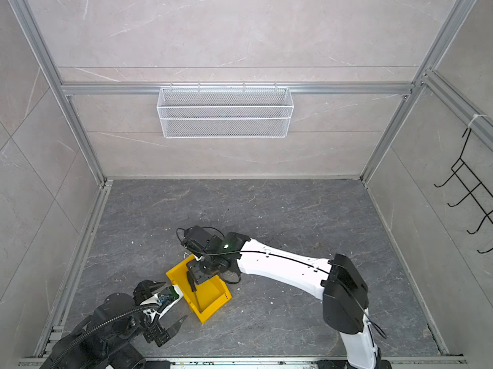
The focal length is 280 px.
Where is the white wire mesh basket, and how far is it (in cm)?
(268, 110), 92.5 cm
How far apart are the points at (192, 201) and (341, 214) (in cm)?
60.8
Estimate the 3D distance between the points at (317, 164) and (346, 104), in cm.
28.9
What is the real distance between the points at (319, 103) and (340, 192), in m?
0.400
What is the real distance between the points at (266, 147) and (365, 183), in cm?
51.8
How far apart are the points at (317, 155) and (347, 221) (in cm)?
30.4
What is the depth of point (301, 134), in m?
1.099
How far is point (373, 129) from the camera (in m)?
1.094
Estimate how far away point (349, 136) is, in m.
1.118
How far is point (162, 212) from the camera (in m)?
1.117
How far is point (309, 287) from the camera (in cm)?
51.0
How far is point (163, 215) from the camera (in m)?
1.106
